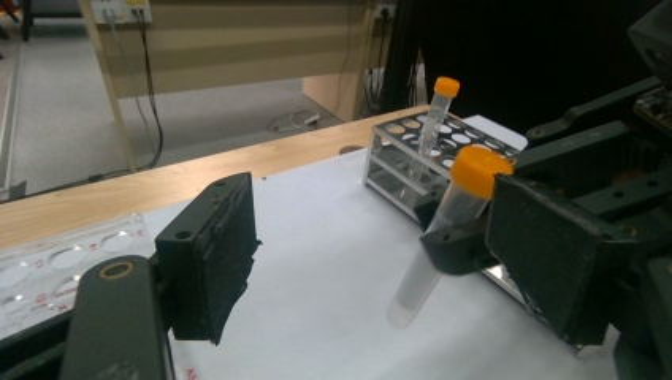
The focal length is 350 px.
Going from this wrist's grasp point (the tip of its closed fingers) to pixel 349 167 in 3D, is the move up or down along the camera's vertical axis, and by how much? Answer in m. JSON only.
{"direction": "up", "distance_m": 0.029}

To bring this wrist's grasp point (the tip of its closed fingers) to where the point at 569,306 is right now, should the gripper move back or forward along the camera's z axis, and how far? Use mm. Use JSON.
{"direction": "back", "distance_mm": 43}

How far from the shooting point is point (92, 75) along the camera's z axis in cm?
232.1

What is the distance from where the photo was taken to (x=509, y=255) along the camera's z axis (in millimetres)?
89

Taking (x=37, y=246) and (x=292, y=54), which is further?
(x=292, y=54)

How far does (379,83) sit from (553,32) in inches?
38.52

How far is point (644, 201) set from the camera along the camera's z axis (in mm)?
111

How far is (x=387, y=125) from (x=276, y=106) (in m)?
1.90

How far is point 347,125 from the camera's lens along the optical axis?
55.2 centimetres

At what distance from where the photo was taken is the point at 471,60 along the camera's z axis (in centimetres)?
123.8

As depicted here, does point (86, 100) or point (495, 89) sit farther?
point (86, 100)

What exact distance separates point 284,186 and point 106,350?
32.6 cm

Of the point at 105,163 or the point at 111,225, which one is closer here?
the point at 111,225

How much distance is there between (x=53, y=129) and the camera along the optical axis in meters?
1.73

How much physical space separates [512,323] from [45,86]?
2773 mm

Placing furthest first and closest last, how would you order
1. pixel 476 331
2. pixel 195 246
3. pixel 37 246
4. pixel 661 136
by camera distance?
pixel 476 331, pixel 37 246, pixel 661 136, pixel 195 246

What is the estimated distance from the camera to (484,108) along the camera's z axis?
124.8cm

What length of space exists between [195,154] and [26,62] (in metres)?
1.83

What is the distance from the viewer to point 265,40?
1.45 meters

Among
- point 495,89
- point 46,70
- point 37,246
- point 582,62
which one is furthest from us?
point 46,70

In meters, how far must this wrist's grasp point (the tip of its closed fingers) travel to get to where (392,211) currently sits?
0.25

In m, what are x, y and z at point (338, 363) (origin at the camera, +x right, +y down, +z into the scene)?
(0.002, 0.113, 0.224)

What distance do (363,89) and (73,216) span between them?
1.65m

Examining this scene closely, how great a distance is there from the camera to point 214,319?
7.5cm

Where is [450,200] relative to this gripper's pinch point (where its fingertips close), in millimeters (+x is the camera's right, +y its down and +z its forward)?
(37, 2, 27)

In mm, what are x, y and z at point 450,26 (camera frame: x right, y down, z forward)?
(428, -608, 1270)

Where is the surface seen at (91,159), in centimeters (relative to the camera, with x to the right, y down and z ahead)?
(-110.7, -14.0, 154.7)
